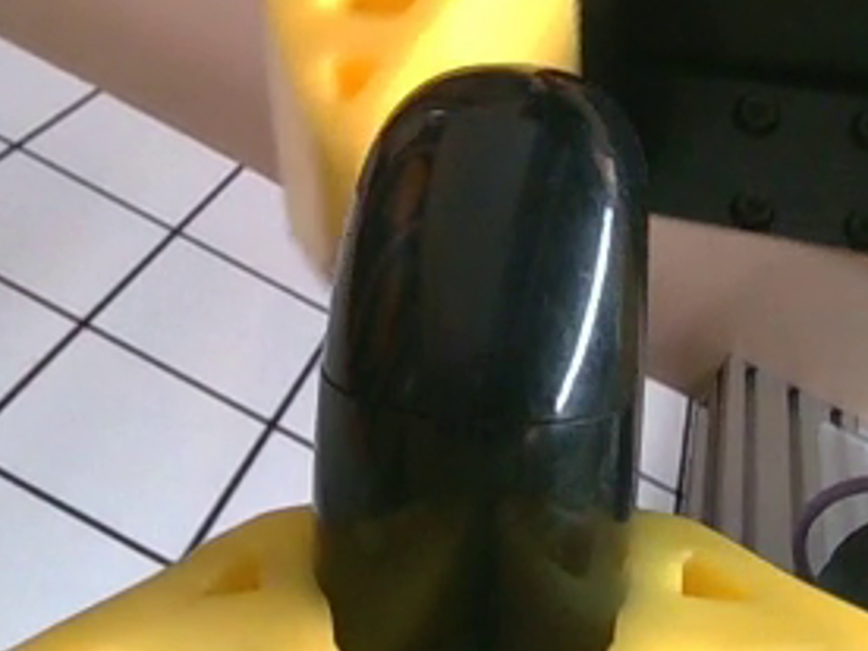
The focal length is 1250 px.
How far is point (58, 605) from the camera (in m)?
0.448
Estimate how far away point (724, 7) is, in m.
0.170
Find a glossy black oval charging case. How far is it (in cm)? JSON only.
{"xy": [482, 388], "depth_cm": 7.0}
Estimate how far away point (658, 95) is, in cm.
17.6
